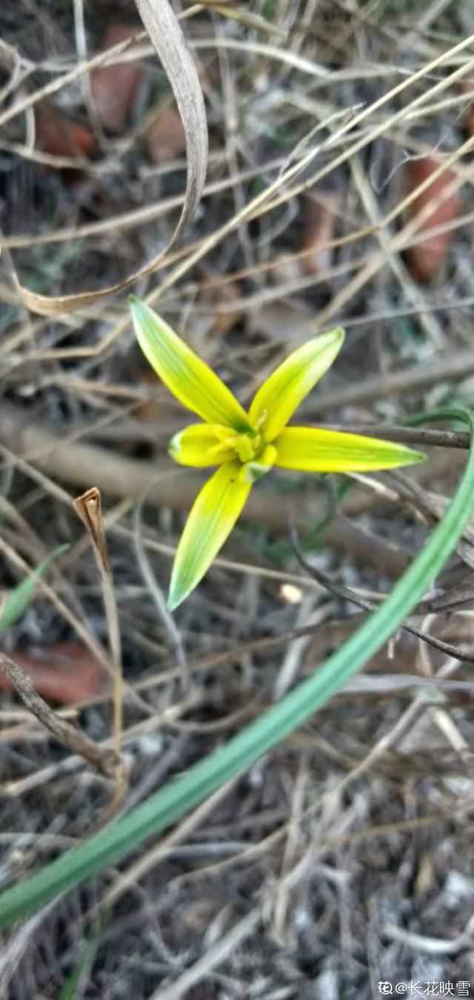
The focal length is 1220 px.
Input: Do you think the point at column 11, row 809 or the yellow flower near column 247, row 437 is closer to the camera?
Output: The yellow flower near column 247, row 437
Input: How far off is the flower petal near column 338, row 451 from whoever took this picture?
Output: About 11.2 centimeters
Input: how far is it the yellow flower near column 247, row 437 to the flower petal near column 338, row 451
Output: About 1.1 centimeters
